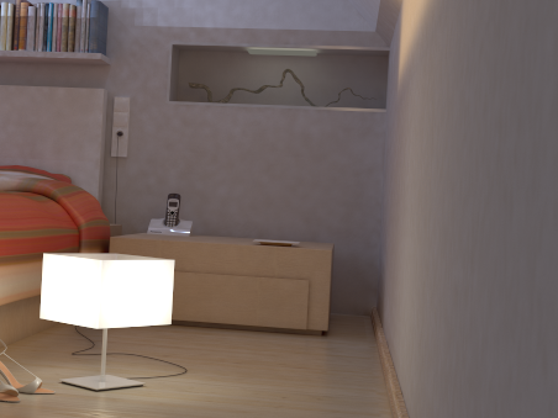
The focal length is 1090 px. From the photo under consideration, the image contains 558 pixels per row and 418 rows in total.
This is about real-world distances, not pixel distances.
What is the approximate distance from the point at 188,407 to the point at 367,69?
3124 millimetres

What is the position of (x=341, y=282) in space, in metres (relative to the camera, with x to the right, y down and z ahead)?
(0.28, 0.34, 5.13)

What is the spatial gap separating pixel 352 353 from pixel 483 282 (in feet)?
8.32

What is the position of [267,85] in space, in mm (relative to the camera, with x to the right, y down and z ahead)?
(-59, -595, 5298)

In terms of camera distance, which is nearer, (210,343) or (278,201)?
(210,343)

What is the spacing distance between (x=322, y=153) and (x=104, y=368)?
2.51m

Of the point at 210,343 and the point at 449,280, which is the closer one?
the point at 449,280

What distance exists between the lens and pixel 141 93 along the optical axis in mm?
5183

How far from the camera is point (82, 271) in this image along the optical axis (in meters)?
2.68

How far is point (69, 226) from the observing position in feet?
13.0

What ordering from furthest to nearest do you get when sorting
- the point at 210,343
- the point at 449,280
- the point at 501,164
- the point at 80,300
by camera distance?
the point at 210,343
the point at 80,300
the point at 449,280
the point at 501,164

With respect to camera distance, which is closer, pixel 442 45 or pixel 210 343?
pixel 442 45

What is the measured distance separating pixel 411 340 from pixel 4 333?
4.74 feet

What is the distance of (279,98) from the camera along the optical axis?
5.45 meters

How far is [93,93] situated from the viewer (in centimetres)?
509

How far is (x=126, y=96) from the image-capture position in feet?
17.0

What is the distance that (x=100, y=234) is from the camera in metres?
4.26

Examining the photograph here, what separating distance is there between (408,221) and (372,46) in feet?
7.85

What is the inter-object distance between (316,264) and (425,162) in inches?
74.8

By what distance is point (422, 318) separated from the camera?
2166mm

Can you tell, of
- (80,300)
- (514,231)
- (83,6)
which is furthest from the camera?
(83,6)

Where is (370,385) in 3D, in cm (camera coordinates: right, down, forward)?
(25, 49, 311)

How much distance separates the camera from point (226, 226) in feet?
16.9
